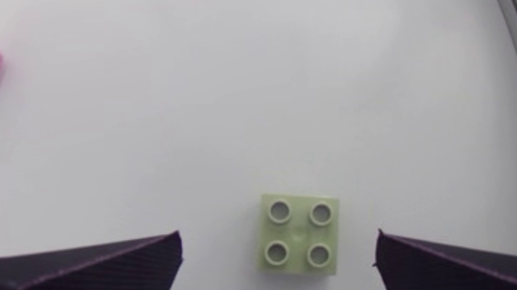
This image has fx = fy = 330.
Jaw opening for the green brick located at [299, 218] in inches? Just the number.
1.2
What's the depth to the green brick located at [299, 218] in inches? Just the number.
5.0
